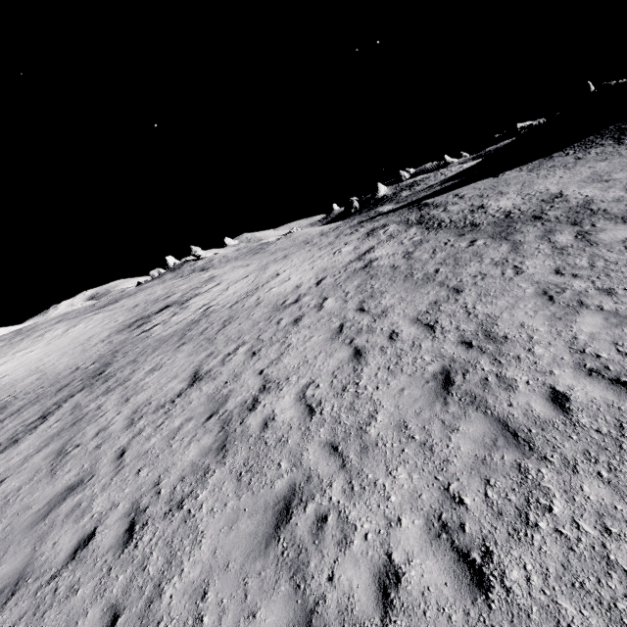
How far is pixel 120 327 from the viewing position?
65.0 feet

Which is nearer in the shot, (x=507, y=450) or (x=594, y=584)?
(x=594, y=584)

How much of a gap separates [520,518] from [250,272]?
22397mm

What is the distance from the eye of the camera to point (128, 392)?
1133cm

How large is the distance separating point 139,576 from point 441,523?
4850 mm

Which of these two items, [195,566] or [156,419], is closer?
[195,566]

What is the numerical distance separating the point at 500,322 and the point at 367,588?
6.53m

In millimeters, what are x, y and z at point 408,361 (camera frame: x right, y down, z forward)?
(2350, 1181, 7793)

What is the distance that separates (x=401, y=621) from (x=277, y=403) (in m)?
4.94

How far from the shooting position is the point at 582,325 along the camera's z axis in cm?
689

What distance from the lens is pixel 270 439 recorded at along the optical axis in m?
6.90

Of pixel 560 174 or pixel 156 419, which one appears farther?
pixel 560 174

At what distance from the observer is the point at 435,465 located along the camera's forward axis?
202 inches

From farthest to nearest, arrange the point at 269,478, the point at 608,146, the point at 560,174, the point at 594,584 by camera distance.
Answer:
the point at 608,146 → the point at 560,174 → the point at 269,478 → the point at 594,584

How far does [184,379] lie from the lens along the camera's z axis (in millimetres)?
10805

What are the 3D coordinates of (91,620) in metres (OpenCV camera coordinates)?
(-3.34, 4.62, 4.71)

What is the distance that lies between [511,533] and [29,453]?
41.9 ft

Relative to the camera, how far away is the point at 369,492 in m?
5.10

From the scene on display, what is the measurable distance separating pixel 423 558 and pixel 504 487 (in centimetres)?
155

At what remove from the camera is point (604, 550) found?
3586mm

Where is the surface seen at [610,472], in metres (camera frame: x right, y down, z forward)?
(4.03, 2.16, 4.25)

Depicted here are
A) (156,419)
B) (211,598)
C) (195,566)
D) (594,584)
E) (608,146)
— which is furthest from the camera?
(608,146)

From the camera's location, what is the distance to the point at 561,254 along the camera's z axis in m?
10.0
